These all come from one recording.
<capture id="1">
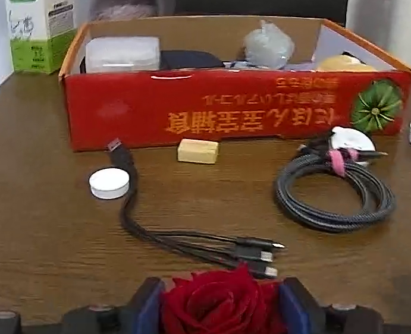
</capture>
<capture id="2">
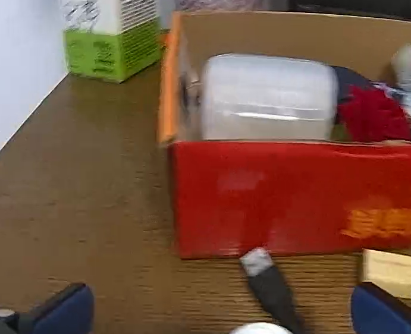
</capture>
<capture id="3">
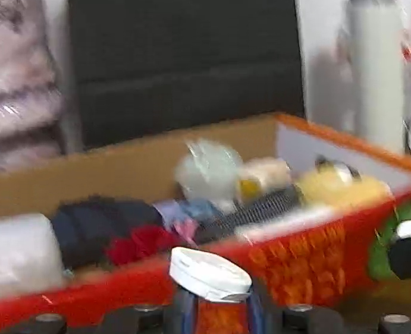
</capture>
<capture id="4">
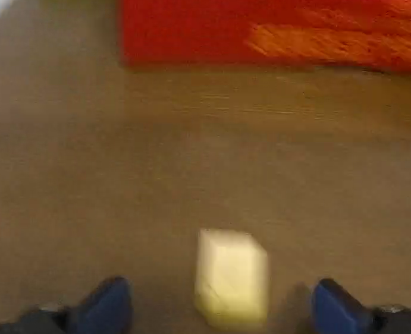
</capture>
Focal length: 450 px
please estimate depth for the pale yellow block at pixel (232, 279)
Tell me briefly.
15.8 cm.
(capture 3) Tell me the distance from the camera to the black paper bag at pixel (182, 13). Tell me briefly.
About 45.0 cm.
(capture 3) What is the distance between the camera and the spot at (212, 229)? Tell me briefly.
About 29.0 cm from the camera.
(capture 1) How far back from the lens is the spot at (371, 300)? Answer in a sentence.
It's about 23.6 cm away.
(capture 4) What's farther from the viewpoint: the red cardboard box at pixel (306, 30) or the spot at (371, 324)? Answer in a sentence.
The red cardboard box at pixel (306, 30) sits farther back.
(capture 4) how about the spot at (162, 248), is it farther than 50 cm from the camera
No.
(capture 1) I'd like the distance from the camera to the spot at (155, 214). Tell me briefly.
Around 30.6 cm.
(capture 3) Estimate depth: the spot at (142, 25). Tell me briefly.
Approximately 44.6 cm.
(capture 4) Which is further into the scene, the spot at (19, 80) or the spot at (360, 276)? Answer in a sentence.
The spot at (19, 80) is more distant.
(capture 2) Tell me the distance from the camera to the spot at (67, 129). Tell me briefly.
Around 33.6 cm.
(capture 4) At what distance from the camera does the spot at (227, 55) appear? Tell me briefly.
Somewhere near 27.8 cm.
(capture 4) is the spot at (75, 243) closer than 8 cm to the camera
No.
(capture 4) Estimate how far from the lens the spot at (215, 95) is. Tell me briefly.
About 27.3 cm.
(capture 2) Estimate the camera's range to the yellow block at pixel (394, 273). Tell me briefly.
19.9 cm or so.
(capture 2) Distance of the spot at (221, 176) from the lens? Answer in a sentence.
The spot at (221, 176) sits about 19.0 cm away.
